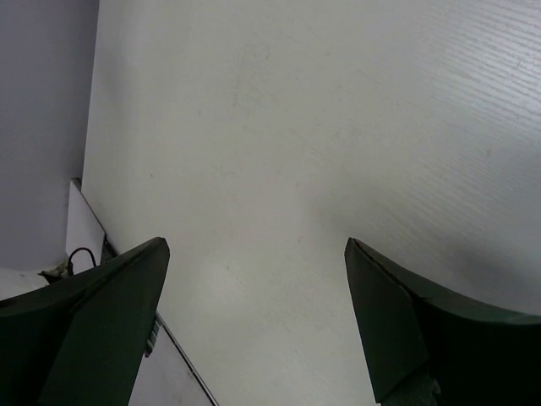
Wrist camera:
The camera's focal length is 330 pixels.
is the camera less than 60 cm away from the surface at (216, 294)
Yes.
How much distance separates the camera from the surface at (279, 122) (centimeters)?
The camera sees the surface at (279, 122) at a depth of 32.0 cm.
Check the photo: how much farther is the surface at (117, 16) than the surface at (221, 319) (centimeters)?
From the camera, the surface at (117, 16) is more distant than the surface at (221, 319) by 7.1 cm.
